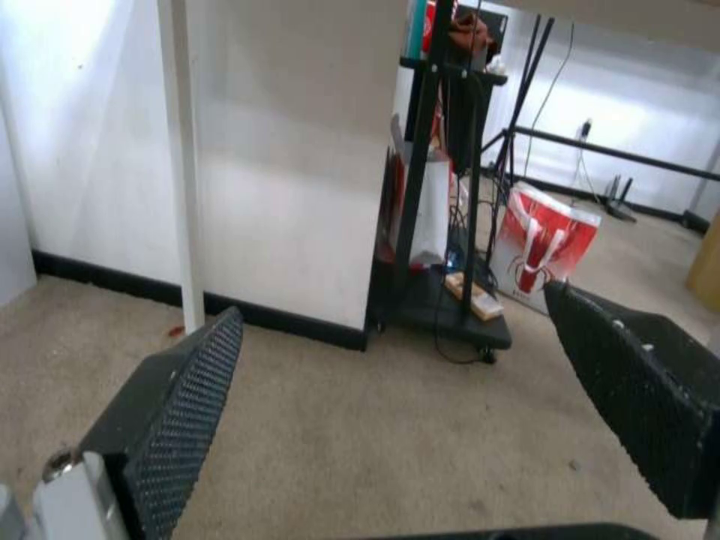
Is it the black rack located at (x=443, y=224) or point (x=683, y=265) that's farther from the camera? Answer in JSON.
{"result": "point (x=683, y=265)"}

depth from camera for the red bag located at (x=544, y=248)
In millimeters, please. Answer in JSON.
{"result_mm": 1235}

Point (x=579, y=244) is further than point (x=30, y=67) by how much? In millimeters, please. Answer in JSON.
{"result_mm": 405}

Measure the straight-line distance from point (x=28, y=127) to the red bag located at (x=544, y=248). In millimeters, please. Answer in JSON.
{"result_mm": 1466}

